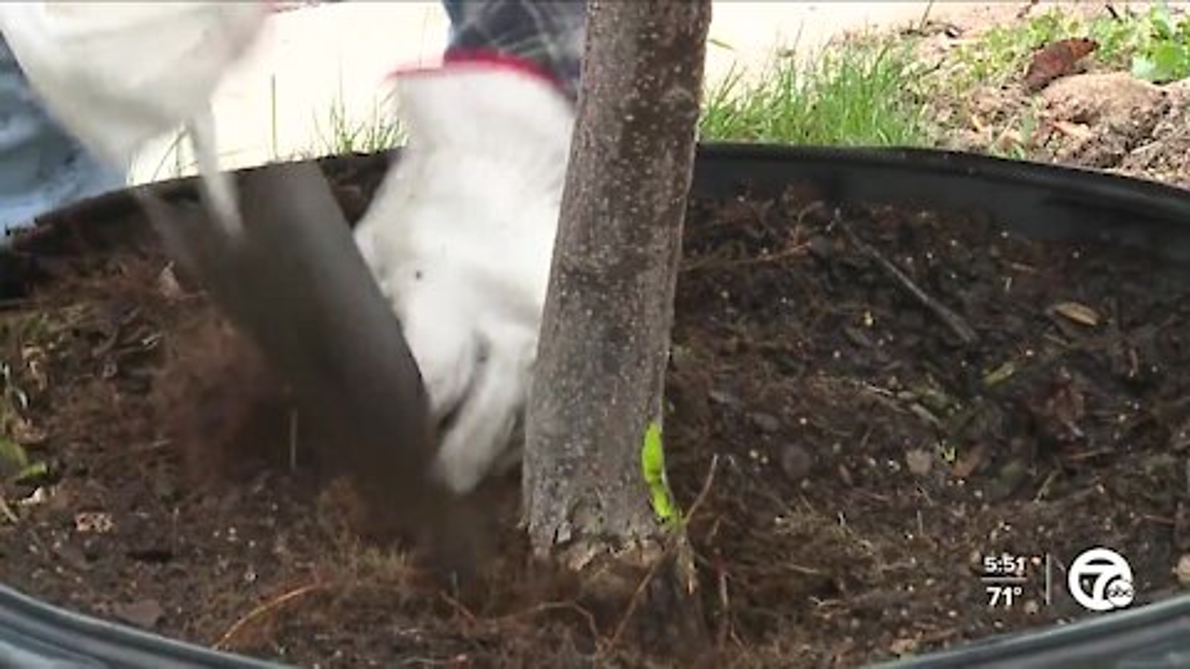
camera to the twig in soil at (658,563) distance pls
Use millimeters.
1204
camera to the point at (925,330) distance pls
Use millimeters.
1436
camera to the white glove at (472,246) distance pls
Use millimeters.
1330
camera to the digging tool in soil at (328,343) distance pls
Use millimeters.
1242
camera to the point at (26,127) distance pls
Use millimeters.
1797
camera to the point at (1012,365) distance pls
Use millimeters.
1405
